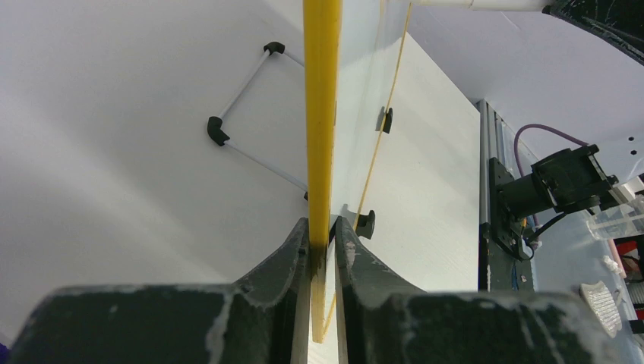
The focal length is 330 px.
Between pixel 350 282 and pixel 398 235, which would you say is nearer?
pixel 350 282

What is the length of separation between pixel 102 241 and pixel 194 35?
8.06 inches

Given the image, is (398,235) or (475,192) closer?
(398,235)

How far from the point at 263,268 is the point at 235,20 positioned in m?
0.334

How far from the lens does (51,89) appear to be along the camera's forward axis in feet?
0.688

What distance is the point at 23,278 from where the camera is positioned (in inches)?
6.52

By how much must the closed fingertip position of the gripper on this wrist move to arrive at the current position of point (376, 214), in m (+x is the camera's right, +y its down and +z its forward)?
(0.054, 0.015, 0.202)

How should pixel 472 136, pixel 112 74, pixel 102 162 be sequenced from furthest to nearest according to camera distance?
pixel 472 136 > pixel 112 74 > pixel 102 162

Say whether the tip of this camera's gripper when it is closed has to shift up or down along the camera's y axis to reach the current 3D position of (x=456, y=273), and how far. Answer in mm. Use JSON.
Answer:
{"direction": "down", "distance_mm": 91}

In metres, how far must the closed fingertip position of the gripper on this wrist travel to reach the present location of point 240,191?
0.133

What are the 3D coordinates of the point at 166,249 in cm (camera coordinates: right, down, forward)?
(-10.4, 4.3, 21.2)

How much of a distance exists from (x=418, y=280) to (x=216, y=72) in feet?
0.953

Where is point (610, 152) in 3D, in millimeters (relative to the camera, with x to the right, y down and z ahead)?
(382, -42, 438)

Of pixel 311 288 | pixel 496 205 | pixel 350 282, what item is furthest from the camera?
pixel 496 205

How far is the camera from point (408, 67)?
1.856 feet

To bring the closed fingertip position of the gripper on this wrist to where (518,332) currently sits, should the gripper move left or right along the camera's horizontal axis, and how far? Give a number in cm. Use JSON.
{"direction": "right", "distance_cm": 2.0}

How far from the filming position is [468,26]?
2.187 ft

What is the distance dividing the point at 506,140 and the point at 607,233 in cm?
41.9

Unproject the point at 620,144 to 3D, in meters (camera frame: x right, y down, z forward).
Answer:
(0.391, -0.052, 0.433)

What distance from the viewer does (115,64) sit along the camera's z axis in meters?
0.244

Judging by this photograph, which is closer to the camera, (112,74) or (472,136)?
(112,74)

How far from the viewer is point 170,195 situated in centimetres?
22.8

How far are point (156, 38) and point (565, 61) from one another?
74.5 centimetres

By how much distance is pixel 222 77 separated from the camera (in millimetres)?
302

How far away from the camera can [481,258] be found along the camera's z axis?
1.498 feet

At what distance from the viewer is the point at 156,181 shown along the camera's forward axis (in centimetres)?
22.6

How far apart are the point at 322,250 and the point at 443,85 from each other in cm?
60.5
